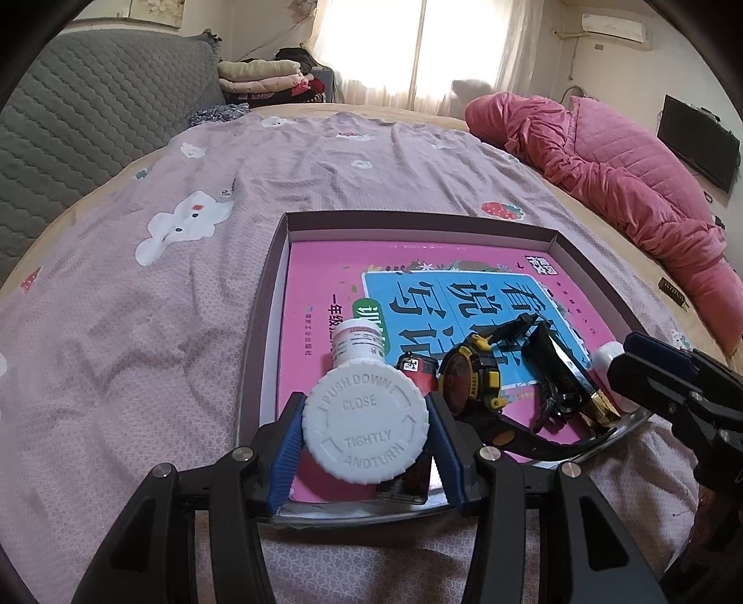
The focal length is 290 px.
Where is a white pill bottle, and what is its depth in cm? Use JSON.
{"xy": [365, 430], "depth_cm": 9.7}
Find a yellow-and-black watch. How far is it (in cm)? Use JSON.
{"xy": [469, 381], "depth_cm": 11.6}
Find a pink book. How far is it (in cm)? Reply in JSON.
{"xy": [465, 298], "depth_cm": 20.9}
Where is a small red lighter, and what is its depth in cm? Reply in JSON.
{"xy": [416, 370], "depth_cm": 14.8}
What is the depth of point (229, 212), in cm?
28.0
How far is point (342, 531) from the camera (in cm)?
9.9
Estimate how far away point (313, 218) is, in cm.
23.3
